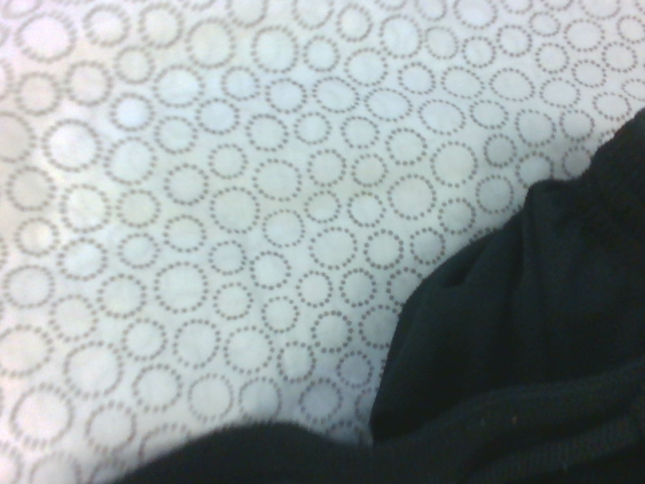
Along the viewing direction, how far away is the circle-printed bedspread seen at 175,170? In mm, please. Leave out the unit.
295
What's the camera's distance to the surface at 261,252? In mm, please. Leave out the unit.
294
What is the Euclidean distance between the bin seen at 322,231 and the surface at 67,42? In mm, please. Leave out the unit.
can't see any bin
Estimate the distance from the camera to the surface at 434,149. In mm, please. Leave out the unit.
304
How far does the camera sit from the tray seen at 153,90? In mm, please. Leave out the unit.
can't see any tray
